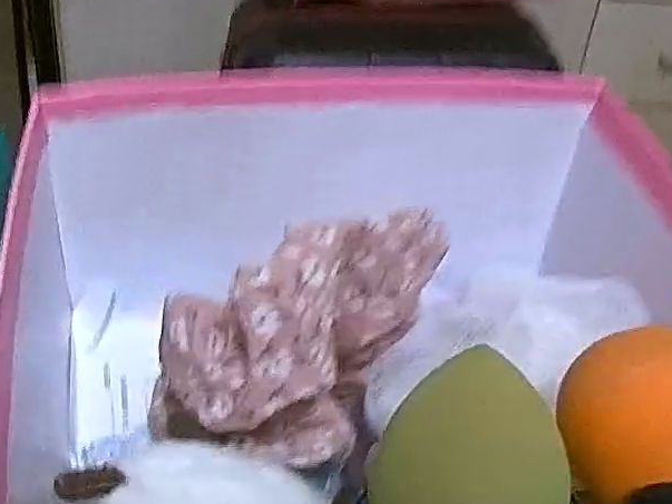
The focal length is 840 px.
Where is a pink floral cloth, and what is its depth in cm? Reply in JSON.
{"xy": [261, 369], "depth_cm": 19.4}
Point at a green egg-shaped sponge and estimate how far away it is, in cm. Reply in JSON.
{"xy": [471, 485], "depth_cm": 13.4}
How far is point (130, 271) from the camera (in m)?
0.297
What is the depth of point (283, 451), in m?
0.208
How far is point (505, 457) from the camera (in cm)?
13.5
